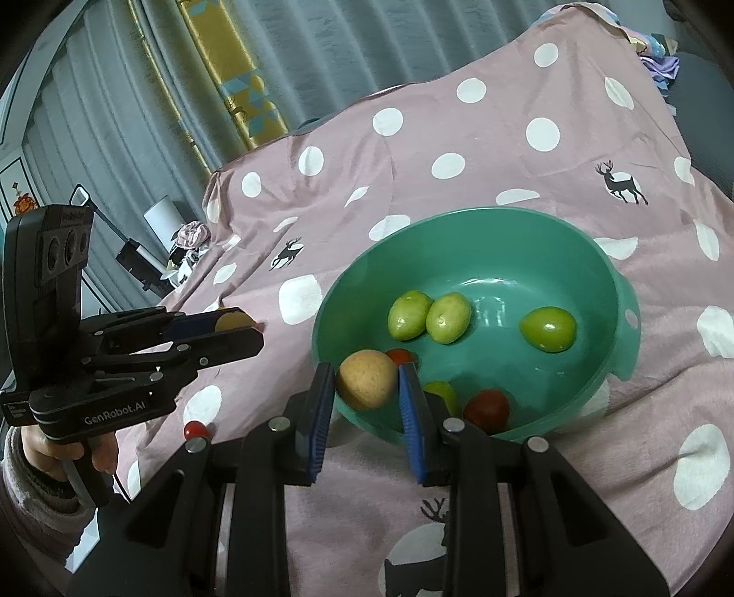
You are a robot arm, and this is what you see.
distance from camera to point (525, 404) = 163 millimetres
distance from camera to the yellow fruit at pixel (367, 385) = 108 millimetres
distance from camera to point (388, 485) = 136 millimetres
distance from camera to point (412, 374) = 109 millimetres
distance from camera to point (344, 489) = 144 millimetres
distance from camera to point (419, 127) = 508 millimetres
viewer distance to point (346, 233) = 469 millimetres
